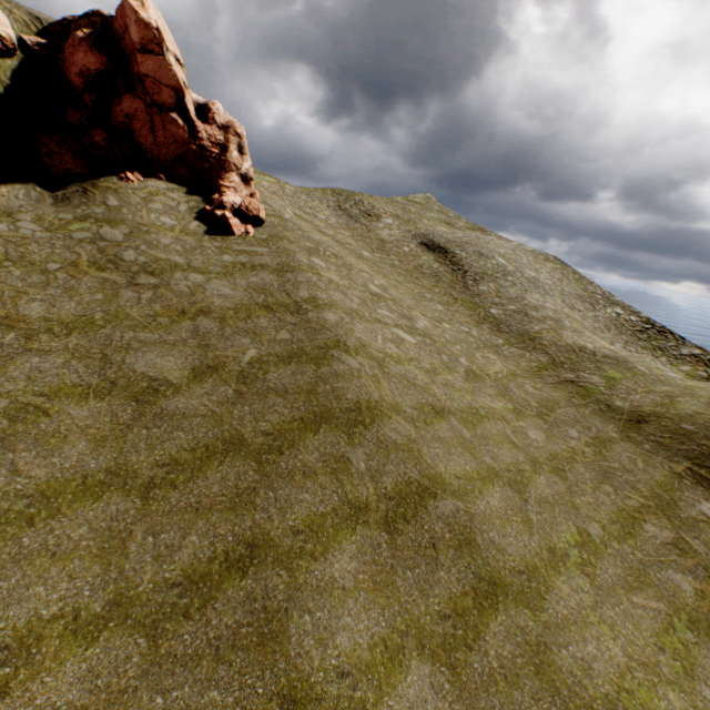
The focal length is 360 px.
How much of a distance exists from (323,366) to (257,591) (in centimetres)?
763

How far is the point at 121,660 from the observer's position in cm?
712

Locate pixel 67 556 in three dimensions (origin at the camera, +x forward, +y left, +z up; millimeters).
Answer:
(8117, 6583, -4604)

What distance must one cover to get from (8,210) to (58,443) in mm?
12089

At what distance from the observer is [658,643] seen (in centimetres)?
1030

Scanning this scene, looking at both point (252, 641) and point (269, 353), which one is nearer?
point (252, 641)

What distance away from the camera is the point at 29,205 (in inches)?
624

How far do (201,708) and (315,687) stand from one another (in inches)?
87.0

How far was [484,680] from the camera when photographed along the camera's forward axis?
8336 millimetres

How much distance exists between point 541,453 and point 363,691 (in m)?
12.2

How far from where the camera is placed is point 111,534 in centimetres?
866

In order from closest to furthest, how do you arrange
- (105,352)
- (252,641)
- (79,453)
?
1. (252,641)
2. (79,453)
3. (105,352)

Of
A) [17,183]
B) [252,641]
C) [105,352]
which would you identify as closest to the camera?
[252,641]

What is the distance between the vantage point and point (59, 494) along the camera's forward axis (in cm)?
895

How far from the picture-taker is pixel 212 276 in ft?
53.7

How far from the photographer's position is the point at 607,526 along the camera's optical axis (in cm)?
1347

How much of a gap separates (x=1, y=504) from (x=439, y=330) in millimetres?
21373

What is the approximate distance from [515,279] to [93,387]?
3502 centimetres

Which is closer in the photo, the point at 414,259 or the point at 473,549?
the point at 473,549

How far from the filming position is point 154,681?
702cm

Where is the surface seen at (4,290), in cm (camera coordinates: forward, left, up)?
(1250, 1232, 229)

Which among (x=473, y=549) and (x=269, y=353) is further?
(x=269, y=353)

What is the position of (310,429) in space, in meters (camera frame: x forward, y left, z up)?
(11.82, 1.50, -2.49)
